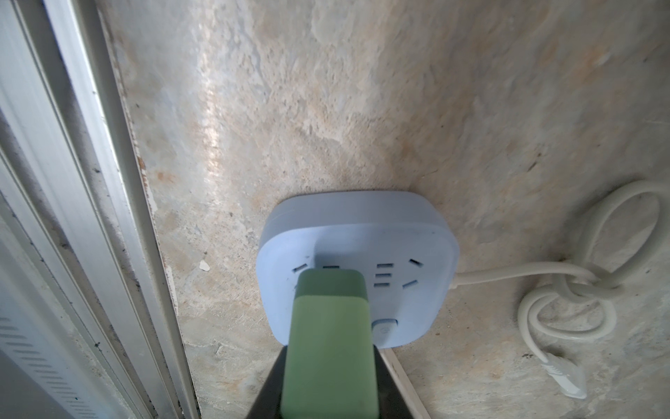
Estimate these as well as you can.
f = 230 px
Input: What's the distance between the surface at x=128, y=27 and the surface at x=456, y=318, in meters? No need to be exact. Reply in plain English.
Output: The segment joining the surface at x=128, y=27 and the surface at x=456, y=318 has a length of 0.22 m.
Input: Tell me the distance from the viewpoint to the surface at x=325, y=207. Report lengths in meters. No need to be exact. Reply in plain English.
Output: The surface at x=325, y=207 lies at roughly 0.10 m from the camera.
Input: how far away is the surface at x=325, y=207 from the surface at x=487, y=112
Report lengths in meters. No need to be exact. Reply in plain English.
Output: Going straight from the surface at x=487, y=112 to the surface at x=325, y=207 covers 0.07 m.
